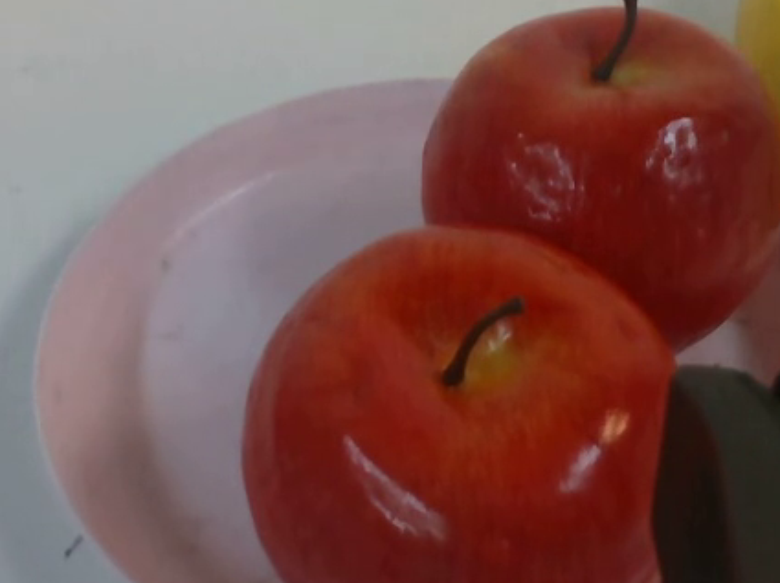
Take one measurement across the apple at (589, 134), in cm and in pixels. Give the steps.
Actual size ~ 7.4 cm
Edges: (463, 69), (778, 232)
Size in pixels = sqrt((778 - 463)**2 + (232 - 69)**2) = 355 px
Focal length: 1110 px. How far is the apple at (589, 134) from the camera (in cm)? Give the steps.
Distance = focal length * actual size / size in pixels = 1110 * 7.4 / 355 = 23.1 cm
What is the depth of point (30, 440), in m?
0.265
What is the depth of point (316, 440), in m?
0.174
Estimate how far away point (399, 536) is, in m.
0.166
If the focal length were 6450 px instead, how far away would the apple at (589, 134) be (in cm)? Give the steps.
Distance = focal length * actual size / size in pixels = 6450 * 7.4 / 355 = 134.5 cm
